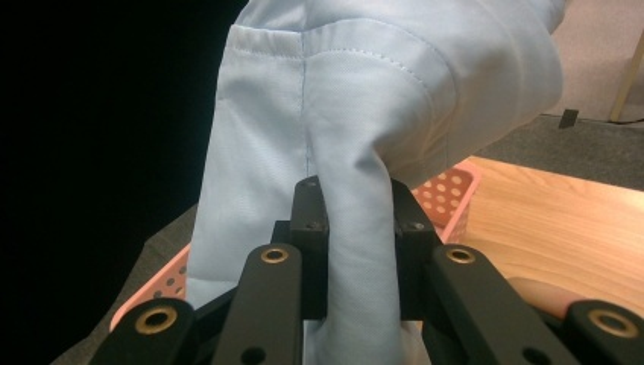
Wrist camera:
How far does the cloth located at (357, 251) lie from the point of view of this shot, in cm? Round it.
~8 cm.
Looking at this photo, what's the depth of the spot at (576, 145), in cm? Round it.
~132 cm.
Quick one: depth of the spot at (410, 227), in cm? Round it.
~8 cm.
Which is at less depth: the spot at (483, 181) or the spot at (351, 317)?
The spot at (351, 317).
Guess how far the spot at (612, 60) is from the lens. (in cm) Round it.
~148 cm.
How far apart, point to point, are the cloth located at (357, 251) and the spot at (535, 143), in cm? Round it.
~159 cm.
is the spot at (535, 143) more distant from the lens than the spot at (391, 277)
Reply YES or NO.
YES.
